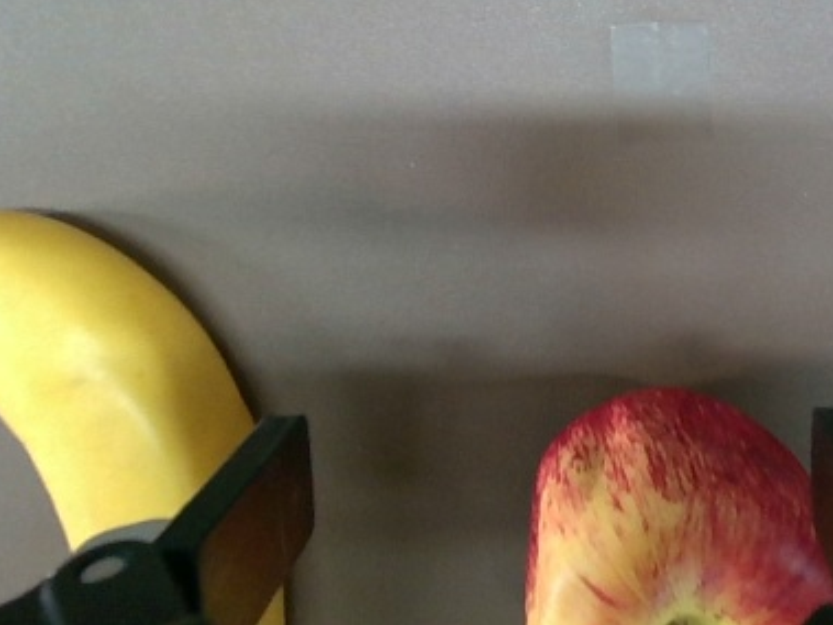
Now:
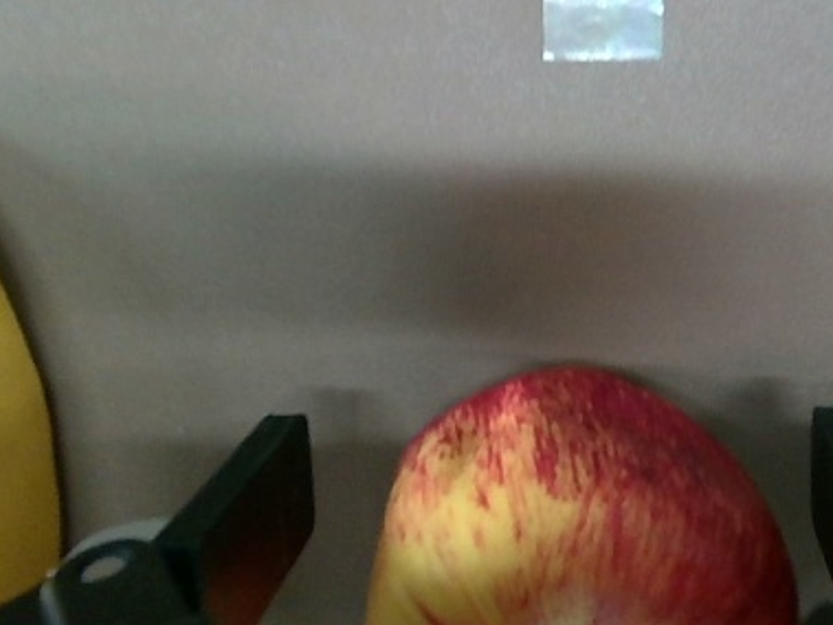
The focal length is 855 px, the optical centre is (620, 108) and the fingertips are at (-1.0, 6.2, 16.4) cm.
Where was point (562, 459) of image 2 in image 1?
[669, 471]
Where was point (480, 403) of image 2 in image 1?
[595, 422]
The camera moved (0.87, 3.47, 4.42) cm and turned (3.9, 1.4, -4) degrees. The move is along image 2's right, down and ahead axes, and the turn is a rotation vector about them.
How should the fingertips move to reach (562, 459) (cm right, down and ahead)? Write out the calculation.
Match in image 1: (669, 471)
Lens distortion: small
Without the rotation = (669, 471) rotated by (-3.9, -1.4, 4) degrees = (621, 543)
Disparity in y = 543 - 459 = 84 px
Pixels from centre = 543 - 108 = 435 px
Depth = (focal length * move down - pixels from centre * move ahead) / disparity = (855 * 3.47 - 435 * 4.42) / 84 = (2966.85 - 1922.7) / 84 = 1044.15 / 84 = 12.4 cm
Right of the camera = (x - centre x) * depth / focal length = (562 - 620) * 12.4 / 855 = -0.8 cm
Down from the camera = (y - centre y) * depth / focal length = (459 - 108) * 12.4 / 855 = 5.1 cm
Offset = (right, down, depth) - fingertips = (-0.8, 5.1, 12.4) - (-1.0, 6.2, 16.4) = (0.2, -1.1, -4.0) cm
Is that point where the fingertips would close? maybe
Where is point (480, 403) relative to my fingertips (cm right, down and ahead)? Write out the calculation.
Match in image 1: (595, 422)
Lens distortion: small
Without the rotation = (595, 422) rotated by (-3.9, -1.4, 4) degrees = (549, 487)
Disparity in y = 487 - 403 = 84 px
Pixels from centre = 487 - 108 = 379 px
Depth = (focal length * move down - pixels from centre * move ahead) / disparity = (855 * 3.47 - 379 * 4.42) / 84 = (2966.85 - 1675.18) / 84 = 1291.67 / 84 = 15.4 cm
Right of the camera = (x - centre x) * depth / focal length = (480 - 620) * 15.4 / 855 = -2.5 cm
Down from the camera = (y - centre y) * depth / focal length = (403 - 108) * 15.4 / 855 = 5.3 cm
Offset = (right, down, depth) - fingertips = (-2.5, 5.3, 15.4) - (-1.0, 6.2, 16.4) = (-1.5, -0.9, -1.0) cm
Is that point where the fingertips would close? yes
